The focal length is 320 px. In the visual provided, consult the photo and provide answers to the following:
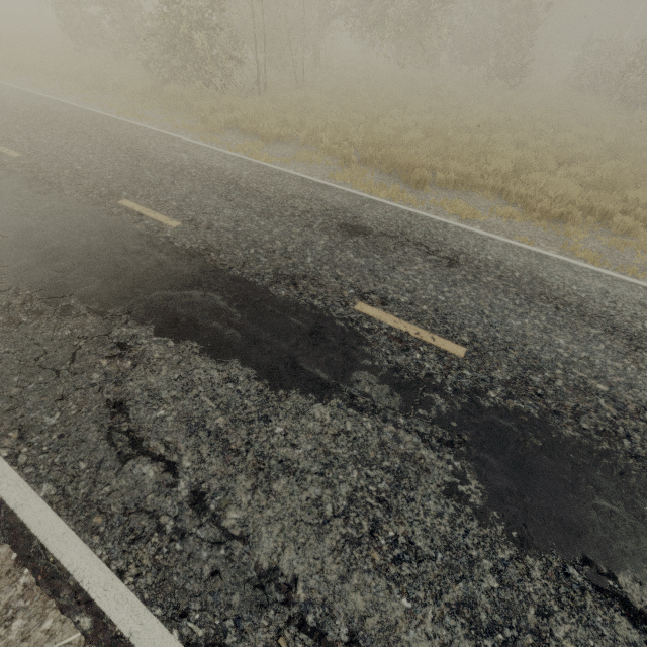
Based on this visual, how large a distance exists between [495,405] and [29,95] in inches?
654

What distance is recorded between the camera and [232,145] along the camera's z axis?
9.57m

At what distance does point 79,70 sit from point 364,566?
65.7ft

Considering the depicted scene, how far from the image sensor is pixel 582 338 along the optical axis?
4336 millimetres

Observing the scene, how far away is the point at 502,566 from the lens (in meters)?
2.49

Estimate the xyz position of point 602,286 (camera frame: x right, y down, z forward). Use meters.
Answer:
(4.62, -0.61, 5.36)

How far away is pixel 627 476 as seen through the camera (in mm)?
3023

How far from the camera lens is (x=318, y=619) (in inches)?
88.0

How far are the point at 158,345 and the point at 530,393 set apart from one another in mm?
4265

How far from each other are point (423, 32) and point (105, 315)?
1991cm

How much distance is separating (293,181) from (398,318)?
4870 mm

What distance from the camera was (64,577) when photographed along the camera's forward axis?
7.70 feet

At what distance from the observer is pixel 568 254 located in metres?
6.42

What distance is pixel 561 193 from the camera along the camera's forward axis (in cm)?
760

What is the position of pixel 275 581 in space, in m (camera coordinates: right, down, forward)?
(-0.35, 1.89, 2.36)

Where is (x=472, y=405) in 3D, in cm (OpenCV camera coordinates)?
(159, 88, 345)

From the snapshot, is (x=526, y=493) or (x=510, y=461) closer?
(x=526, y=493)

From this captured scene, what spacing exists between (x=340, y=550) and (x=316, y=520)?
0.90ft

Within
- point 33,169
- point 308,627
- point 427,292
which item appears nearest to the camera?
point 308,627

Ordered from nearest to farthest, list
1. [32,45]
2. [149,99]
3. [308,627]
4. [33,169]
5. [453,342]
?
[308,627] → [453,342] → [33,169] → [149,99] → [32,45]

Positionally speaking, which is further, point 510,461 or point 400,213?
point 400,213

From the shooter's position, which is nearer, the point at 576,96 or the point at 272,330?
the point at 272,330

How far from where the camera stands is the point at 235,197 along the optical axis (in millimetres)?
6551
